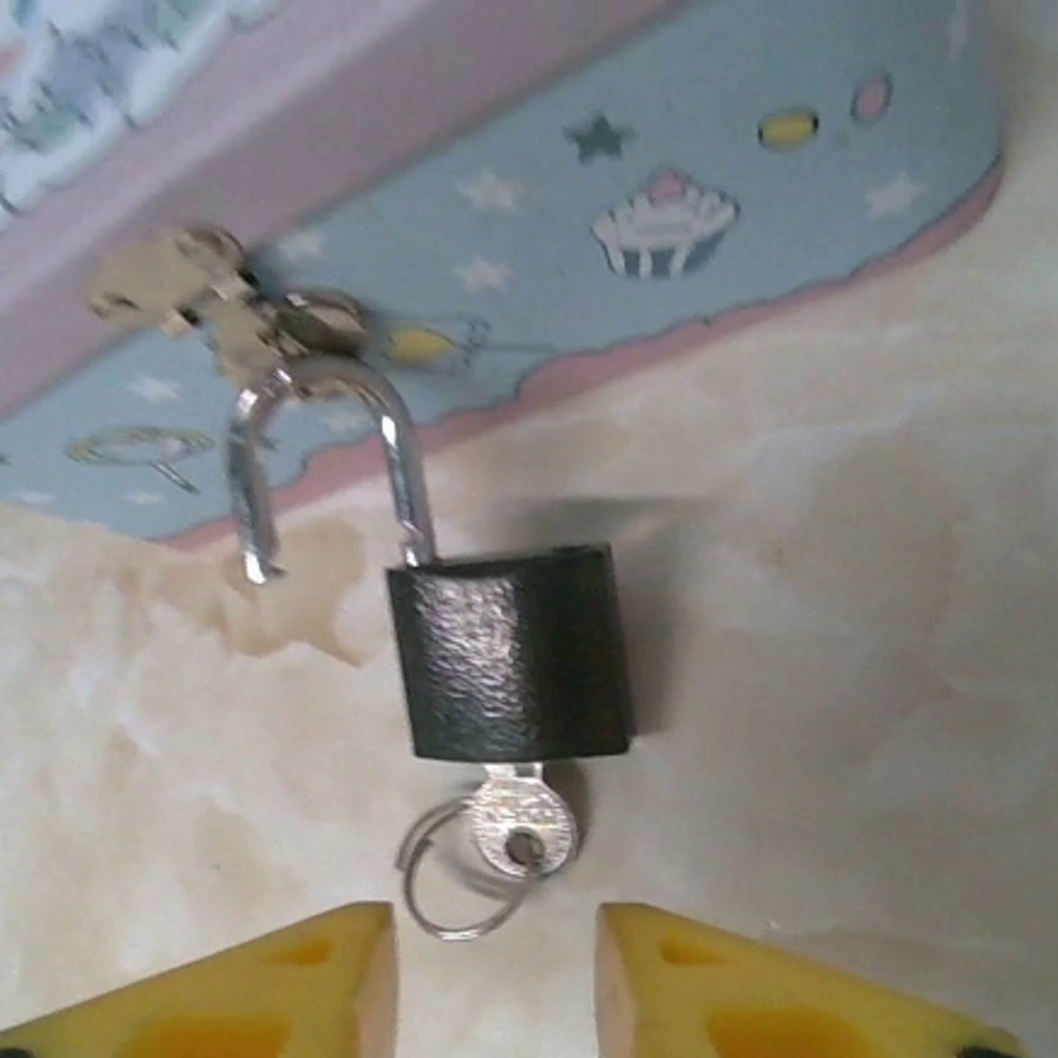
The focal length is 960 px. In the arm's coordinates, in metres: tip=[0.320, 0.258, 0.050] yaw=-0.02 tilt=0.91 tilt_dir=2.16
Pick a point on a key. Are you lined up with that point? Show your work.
Key: at (521, 831)
Where the gripper would land if lowered straight down: (681, 921)
Error right in the image ≈ -0.023 m
Error up in the image ≈ 0.012 m
Image right, in the arm's axes = (cos(yaw), sin(yaw)) = (cos(-0.02), sin(-0.02)) = (1.000, -0.020)
Image up, in the arm's axes = (-sin(yaw), cos(yaw)) = (0.020, 1.000)
Move = error right * image right + error up * image up = -0.023 * (1.000, -0.020) + 0.012 * (0.020, 1.000) = (-0.023, 0.012) m
New position = tip + move = (0.320, 0.258) + (-0.023, 0.012) = (0.297, 0.270) m
Distance to move = sqrt((-0.023)^2 + 0.012^2) = 0.026 m
Lined up (within 0.02 m)? 0.026 >= 0.02, so no
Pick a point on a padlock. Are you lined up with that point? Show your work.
Padlock: at (514, 657)
Where the gripper would land if lowered straight down: (681, 921)
Error right in the image ≈ -0.013 m
Error up in the image ≈ 0.034 m
Image right, in the arm's axes = (cos(yaw), sin(yaw)) = (cos(-0.02), sin(-0.02)) = (1.000, -0.020)
Image up, in the arm's axes = (-sin(yaw), cos(yaw)) = (0.020, 1.000)
Move = error right * image right + error up * image up = -0.013 * (1.000, -0.020) + 0.034 * (0.020, 1.000) = (-0.012, 0.034) m
New position = tip + move = (0.320, 0.258) + (-0.012, 0.034) = (0.308, 0.292) m
Distance to move = sqrt((-0.012)^2 + 0.034^2) = 0.036 m
Lined up (within 0.02 m)? 0.036 >= 0.02, so no
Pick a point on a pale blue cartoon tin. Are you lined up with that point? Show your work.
Pale blue cartoon tin: at (686, 170)
Where the gripper would land if lowered straight down: (681, 921)
Error right in the image ≈ 0.023 m
Error up in the image ≈ 0.081 m
Image right, in the arm's axes = (cos(yaw), sin(yaw)) = (cos(-0.02), sin(-0.02)) = (1.000, -0.020)
Image up, in the arm's axes = (-sin(yaw), cos(yaw)) = (0.020, 1.000)
Move = error right * image right + error up * image up = 0.023 * (1.000, -0.020) + 0.081 * (0.020, 1.000) = (0.025, 0.081) m
New position = tip + move = (0.320, 0.258) + (0.025, 0.081) = (0.345, 0.339) m
Distance to move = sqrt(0.025^2 + 0.081^2) = 0.085 m
Lined up (within 0.02 m)? 0.085 >= 0.02, so no
